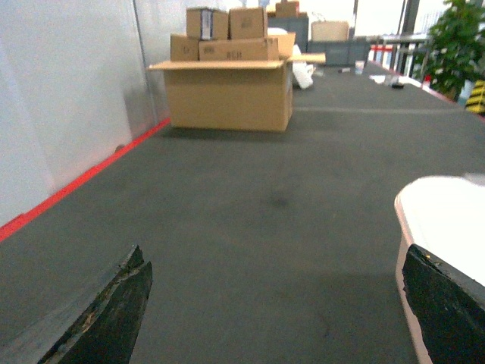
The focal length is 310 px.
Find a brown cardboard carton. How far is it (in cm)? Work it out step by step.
Position in the image: (261, 48)
Opposite edges: (200, 53), (277, 48)
Apparent span = sqrt((277 - 200)^2 + (53 - 48)^2) = 77 px
Actual span: about 28.1 cm
Depth = focal length * actual span / apparent span = 310 * 28.1 / 77 = 113.1 cm
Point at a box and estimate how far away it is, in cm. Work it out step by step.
Position in the image: (208, 24)
Opposite edges: (186, 23), (228, 23)
Apparent span = 228 - 186 = 42 px
Actual span: about 14.7 cm
Depth = focal length * actual span / apparent span = 310 * 14.7 / 42 = 108.5 cm
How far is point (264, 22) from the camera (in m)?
1.06
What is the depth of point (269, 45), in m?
1.05
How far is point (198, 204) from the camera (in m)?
0.71
